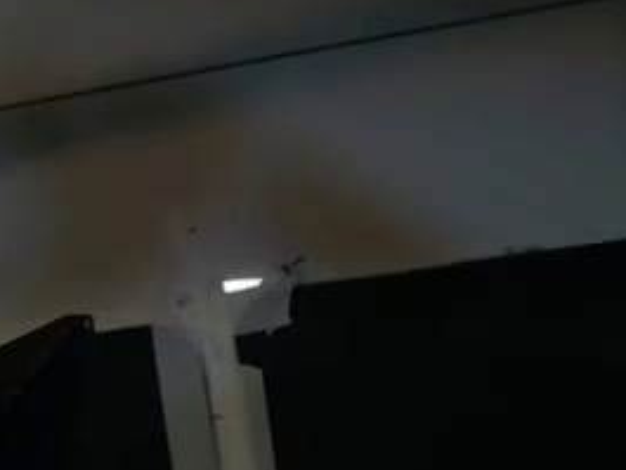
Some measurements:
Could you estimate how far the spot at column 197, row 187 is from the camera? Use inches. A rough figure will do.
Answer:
About 21 in.
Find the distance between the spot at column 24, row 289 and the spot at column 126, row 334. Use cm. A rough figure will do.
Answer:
About 7 cm.
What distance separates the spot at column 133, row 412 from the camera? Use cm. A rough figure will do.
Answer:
About 53 cm.
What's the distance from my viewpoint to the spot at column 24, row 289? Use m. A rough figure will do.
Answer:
About 0.55 m.
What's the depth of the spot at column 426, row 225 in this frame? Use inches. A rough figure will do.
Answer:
About 21 in.
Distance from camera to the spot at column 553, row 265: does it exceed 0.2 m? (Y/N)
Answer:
Y.
